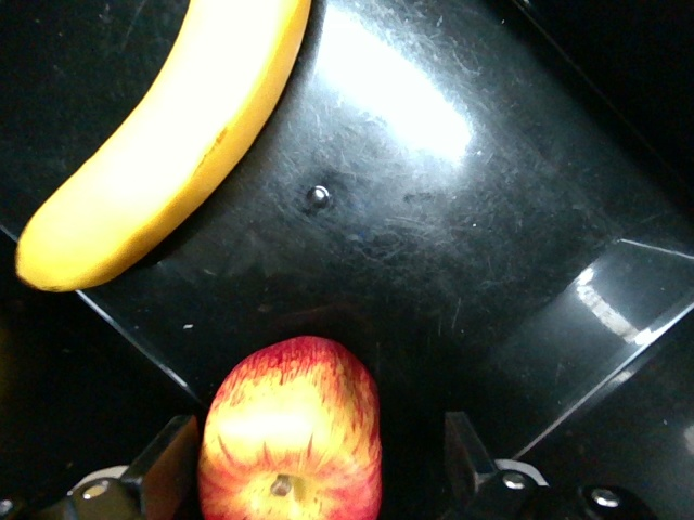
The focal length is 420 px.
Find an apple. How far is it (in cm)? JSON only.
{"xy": [290, 452], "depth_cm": 13.1}
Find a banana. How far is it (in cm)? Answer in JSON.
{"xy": [210, 100], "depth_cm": 13.8}
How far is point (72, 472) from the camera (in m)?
0.140
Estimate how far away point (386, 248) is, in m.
0.183
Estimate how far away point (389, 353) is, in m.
0.192
